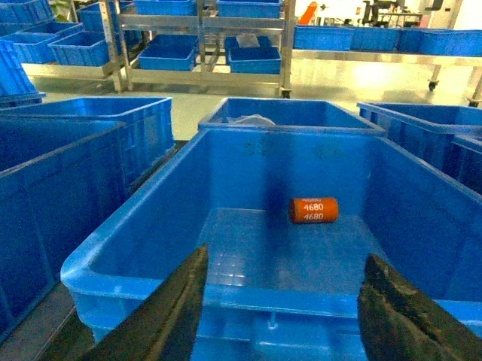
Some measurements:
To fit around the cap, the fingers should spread 1.7 inches.
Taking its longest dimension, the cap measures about 3.3 inches.
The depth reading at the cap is 20.8 inches.
